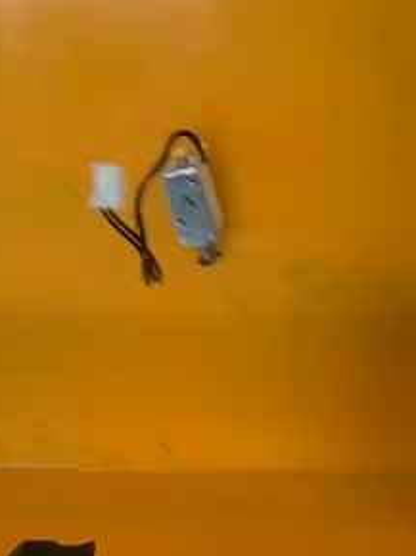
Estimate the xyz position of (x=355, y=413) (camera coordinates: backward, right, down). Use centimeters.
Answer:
(-22.5, 4.4, 4.0)

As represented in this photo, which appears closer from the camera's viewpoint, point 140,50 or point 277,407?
point 140,50

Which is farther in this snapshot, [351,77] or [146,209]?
[146,209]

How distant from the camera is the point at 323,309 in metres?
0.213

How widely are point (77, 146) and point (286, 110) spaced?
56 millimetres

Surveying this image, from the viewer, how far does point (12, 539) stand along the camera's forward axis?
8.81 inches

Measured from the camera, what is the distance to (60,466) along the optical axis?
0.807 feet

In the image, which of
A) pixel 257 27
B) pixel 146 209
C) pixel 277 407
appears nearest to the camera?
pixel 257 27

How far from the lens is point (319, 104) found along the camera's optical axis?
189mm

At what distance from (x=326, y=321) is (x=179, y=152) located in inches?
2.49

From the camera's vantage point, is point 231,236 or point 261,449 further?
point 261,449

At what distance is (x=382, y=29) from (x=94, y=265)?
10.1 centimetres

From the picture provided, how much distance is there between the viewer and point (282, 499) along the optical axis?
0.229m

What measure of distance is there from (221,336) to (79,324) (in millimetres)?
41

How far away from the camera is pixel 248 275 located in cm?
21.1

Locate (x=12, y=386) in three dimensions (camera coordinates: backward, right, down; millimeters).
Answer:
(-236, -58, 32)

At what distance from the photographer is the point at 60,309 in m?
0.223

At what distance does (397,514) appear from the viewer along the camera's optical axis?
21.9 cm

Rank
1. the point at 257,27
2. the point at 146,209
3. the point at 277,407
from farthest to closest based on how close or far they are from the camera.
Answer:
1. the point at 277,407
2. the point at 146,209
3. the point at 257,27

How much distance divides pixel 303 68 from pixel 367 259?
0.181ft

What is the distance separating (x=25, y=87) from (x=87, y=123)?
0.059 feet

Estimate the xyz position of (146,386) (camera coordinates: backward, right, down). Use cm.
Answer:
(-23.0, -1.8, 3.2)

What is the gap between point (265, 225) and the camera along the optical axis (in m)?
0.204
